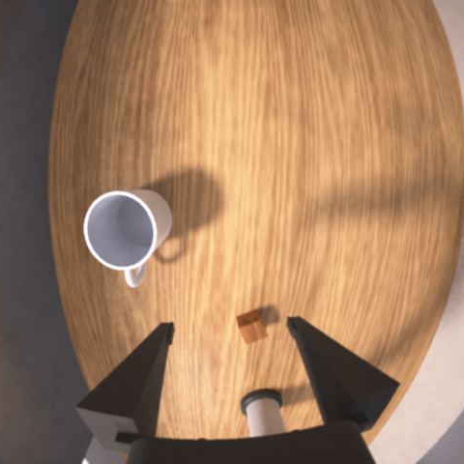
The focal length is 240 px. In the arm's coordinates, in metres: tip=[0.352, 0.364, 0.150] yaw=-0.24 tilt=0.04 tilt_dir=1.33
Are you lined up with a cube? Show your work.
Cube: pixel (251, 327)
Going straight down, the gripper lands at: (221, 251)
Offset right in the picture ≈ 0.042 m
Offset up in the picture ≈ -0.111 m
Picture right, in the arm's axes = (cos(yaw), sin(yaw)) = (cos(-0.24), sin(-0.24)) = (0.971, -0.238)
Picture up, in the arm's axes = (-sin(yaw), cos(yaw)) = (0.238, 0.971)
Move = offset right × picture right + offset up × picture up = 0.042 × (0.971, -0.238) + (-0.111) × (0.238, 0.971) = (0.014, -0.118) m
Goal = tip + move = (0.352, 0.364) + (0.014, -0.118) = (0.366, 0.246) m
Length of the move = √(0.014² + (-0.118)²) = 0.119 m
Lined up (within 0.02 m)? 0.119 ≥ 0.02, so no
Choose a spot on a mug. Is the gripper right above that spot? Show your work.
Mug: pixel (128, 229)
Going straight down, the gripper lands at: (221, 251)
Offset right in the picture ≈ -0.139 m
Offset up in the picture ≈ 0.038 m
Picture right, in the arm's axes = (cos(yaw), sin(yaw)) = (cos(-0.24), sin(-0.24)) = (0.971, -0.238)
Picture up, in the arm's axes = (-sin(yaw), cos(yaw)) = (0.238, 0.971)
Move = offset right × picture right + offset up × picture up = -0.139 × (0.971, -0.238) + 0.038 × (0.238, 0.971) = (-0.126, 0.070) m
Goal = tip + move = (0.352, 0.364) + (-0.126, 0.070) = (0.226, 0.434) m
Length of the move = √((-0.126)² + 0.070²) = 0.144 m
Lined up (within 0.02 m)? 0.144 ≥ 0.02, so no
